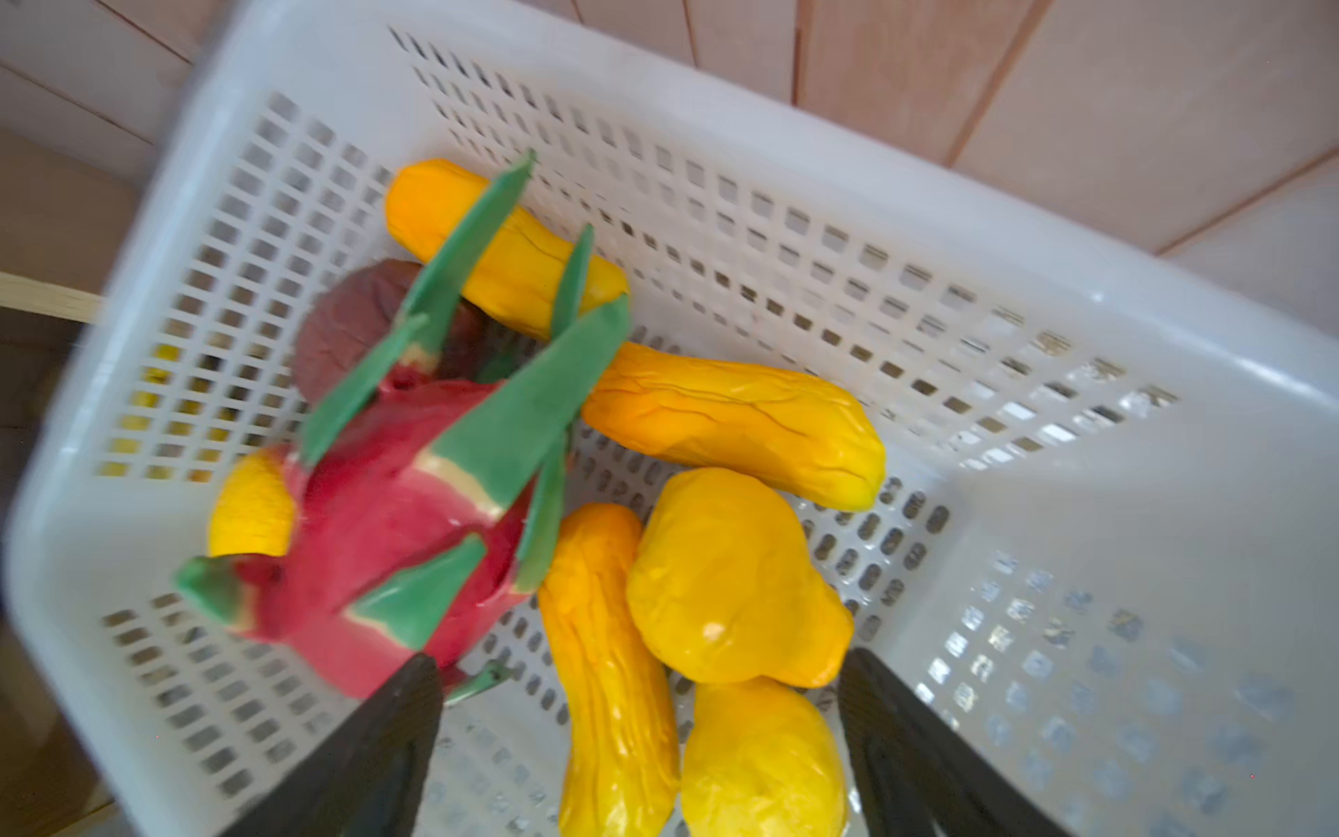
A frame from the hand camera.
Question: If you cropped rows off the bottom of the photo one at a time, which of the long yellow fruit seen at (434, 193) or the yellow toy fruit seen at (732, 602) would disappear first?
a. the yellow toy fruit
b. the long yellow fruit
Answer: a

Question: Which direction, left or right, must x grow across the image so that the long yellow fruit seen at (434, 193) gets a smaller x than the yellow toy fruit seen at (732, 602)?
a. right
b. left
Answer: a

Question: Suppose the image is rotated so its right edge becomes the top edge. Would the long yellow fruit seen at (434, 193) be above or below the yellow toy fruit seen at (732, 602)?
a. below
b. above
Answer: a

